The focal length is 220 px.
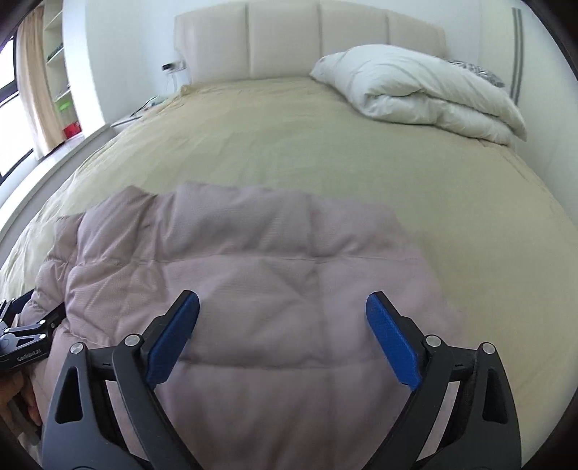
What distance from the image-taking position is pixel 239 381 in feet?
0.293

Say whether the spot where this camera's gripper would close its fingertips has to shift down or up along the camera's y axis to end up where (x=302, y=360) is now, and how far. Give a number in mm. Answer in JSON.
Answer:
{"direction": "down", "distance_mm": 26}

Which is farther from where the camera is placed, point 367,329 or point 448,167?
point 448,167

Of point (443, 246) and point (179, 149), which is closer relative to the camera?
point (443, 246)

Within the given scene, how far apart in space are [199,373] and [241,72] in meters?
1.468

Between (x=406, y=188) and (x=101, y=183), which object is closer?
(x=406, y=188)

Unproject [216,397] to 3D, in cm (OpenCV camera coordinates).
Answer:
(-3.1, 7.8, 8.2)

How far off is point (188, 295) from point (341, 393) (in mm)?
92

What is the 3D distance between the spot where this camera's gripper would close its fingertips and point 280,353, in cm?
3.8

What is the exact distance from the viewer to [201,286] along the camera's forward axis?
12.2 cm

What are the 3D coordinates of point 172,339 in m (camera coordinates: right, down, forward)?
(-0.047, 0.045, 0.079)

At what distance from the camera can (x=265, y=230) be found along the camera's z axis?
14.6 centimetres

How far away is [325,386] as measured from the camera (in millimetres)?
87

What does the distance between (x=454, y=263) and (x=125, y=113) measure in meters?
2.042

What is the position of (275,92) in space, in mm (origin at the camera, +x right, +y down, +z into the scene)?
(-35, -613, 841)

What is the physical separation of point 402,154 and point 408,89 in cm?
26.8

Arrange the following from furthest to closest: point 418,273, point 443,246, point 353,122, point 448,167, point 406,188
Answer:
1. point 353,122
2. point 448,167
3. point 406,188
4. point 443,246
5. point 418,273

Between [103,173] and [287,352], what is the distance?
55.3 centimetres

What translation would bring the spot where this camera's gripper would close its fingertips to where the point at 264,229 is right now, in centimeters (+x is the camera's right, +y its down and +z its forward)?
(-1.3, -3.9, 1.7)

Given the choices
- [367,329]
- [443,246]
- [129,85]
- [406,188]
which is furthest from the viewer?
[129,85]

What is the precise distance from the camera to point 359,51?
56.1cm

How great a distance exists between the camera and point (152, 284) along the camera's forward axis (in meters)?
0.123

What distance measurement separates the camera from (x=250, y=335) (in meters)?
0.103

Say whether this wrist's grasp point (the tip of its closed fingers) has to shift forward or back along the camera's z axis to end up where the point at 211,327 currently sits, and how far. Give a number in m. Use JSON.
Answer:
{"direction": "back", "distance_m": 0.025}

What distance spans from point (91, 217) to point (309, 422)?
0.232 meters

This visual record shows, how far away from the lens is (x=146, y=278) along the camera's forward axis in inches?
4.94

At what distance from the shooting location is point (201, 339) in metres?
0.100
